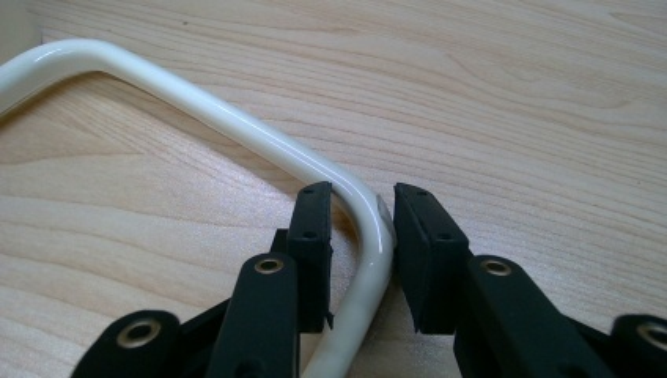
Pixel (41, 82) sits 5.5 inches from the camera.
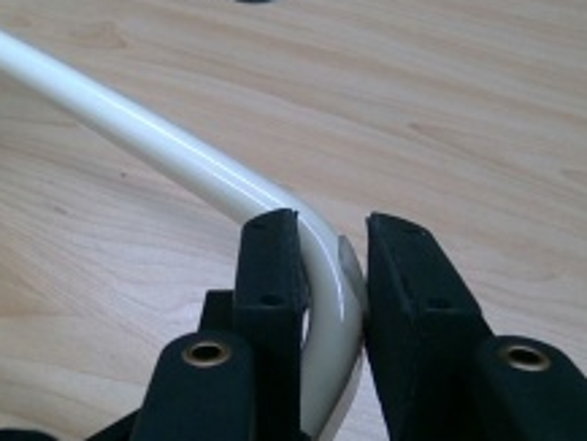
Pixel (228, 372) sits 2.6 inches from the camera.
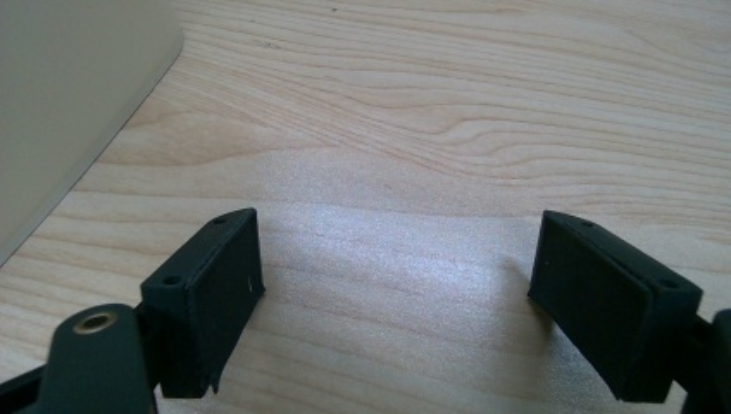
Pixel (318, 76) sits 5.7 inches from the camera.
